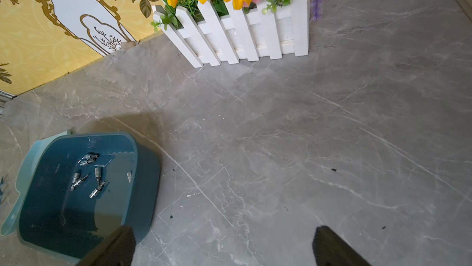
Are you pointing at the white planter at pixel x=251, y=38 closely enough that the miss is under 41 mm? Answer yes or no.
no
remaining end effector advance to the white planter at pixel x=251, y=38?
244 mm
